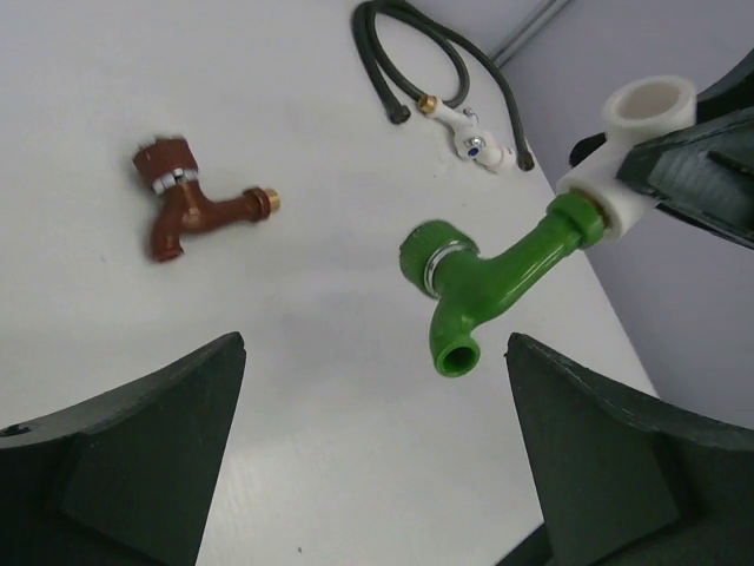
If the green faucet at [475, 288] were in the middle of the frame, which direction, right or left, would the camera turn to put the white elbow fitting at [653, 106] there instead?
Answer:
Right.
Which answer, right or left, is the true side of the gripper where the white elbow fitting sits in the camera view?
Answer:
Right.
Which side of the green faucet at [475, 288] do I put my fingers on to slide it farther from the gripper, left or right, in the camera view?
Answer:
Left.
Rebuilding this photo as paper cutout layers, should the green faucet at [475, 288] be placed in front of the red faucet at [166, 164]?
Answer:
Yes.
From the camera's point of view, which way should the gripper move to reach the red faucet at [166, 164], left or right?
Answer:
Left.
